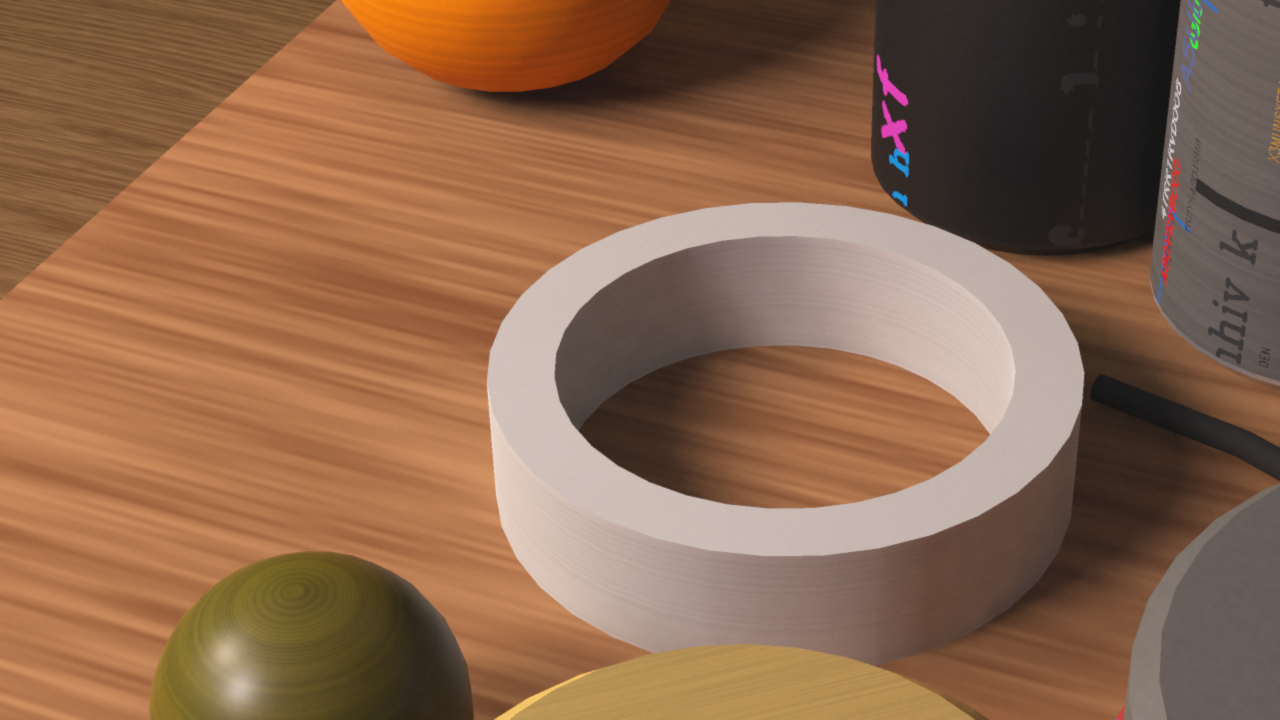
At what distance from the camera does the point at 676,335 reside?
44.3 cm

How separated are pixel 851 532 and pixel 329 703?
0.292ft

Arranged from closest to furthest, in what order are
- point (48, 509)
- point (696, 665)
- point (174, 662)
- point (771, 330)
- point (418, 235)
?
point (696, 665) < point (174, 662) < point (48, 509) < point (771, 330) < point (418, 235)

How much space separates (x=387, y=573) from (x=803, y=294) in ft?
0.417

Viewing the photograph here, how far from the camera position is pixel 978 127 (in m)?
0.454

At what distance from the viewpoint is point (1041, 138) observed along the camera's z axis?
45.1cm

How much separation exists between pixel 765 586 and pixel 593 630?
0.034 metres

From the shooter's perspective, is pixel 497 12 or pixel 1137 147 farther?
pixel 497 12

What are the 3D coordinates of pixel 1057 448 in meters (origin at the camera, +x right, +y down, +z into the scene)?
(0.066, 0.014, 0.384)

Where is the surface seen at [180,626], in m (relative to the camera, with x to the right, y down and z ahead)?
(-0.063, 0.037, 0.337)

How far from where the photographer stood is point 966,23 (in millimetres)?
443

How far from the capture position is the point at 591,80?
0.531 meters

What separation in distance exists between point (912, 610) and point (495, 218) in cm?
14.8

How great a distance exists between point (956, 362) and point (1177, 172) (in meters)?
0.051

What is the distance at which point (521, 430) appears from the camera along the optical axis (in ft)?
1.285

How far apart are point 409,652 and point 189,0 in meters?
1.730

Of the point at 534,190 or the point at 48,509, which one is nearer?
the point at 48,509

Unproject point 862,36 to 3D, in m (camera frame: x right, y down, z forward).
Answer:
(0.049, -0.072, 0.543)

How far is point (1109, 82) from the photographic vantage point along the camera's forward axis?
44.4 centimetres

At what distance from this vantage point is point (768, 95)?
523mm

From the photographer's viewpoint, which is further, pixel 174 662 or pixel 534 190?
pixel 534 190

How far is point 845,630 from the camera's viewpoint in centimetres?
37.5

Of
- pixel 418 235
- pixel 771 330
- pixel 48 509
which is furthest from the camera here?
pixel 418 235
